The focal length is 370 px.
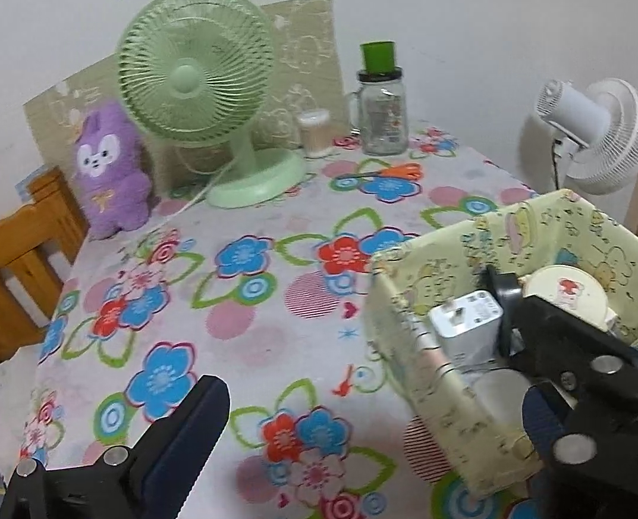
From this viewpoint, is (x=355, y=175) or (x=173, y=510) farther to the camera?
(x=355, y=175)

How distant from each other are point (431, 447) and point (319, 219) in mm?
314

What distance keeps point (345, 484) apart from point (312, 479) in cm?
2.3

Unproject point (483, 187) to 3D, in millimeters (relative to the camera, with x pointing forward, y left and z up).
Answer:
(457, -222, 102)

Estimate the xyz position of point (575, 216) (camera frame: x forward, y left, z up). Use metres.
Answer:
(0.251, -0.213, 0.039)

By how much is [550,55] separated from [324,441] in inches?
36.39

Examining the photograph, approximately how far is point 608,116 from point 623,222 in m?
0.741

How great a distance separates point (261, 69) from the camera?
39.4 centimetres

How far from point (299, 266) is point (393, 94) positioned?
319 millimetres

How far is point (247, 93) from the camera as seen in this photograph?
40.8 centimetres

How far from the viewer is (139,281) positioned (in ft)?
1.461

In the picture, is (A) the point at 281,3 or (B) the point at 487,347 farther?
(A) the point at 281,3

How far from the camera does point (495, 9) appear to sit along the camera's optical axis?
572 mm

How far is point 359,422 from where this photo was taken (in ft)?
0.810

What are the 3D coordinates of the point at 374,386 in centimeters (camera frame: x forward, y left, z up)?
(26.9, -4.1, -9.8)

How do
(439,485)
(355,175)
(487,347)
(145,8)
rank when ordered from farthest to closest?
(355,175) → (145,8) → (487,347) → (439,485)

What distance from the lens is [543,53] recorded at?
0.644 metres

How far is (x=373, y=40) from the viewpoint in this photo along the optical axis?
0.587m

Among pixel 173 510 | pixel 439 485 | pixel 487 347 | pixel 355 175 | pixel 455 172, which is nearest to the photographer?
pixel 173 510

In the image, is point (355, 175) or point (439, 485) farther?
point (355, 175)

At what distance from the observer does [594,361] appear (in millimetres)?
63

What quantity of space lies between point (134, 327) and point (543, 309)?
0.406 metres

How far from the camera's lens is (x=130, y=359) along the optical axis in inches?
13.43
